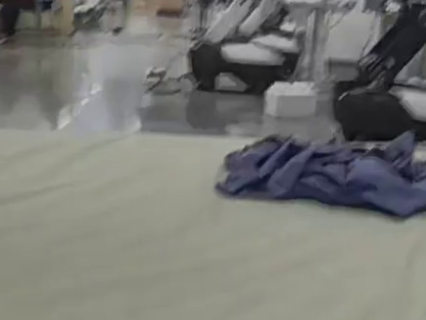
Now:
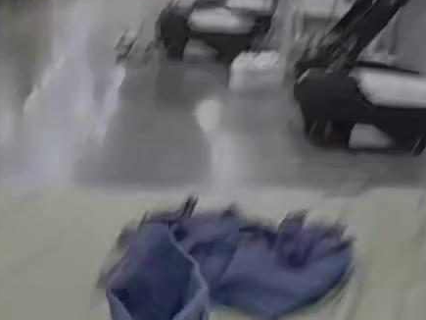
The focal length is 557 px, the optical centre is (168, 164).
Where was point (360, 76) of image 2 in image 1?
[400, 93]
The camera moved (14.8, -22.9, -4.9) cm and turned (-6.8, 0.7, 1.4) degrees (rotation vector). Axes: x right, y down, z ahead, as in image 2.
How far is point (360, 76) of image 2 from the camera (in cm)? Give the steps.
In image 1: (400, 93)
Lens distortion: too large to triangulate
Depth by eye ≈ 250.6 cm
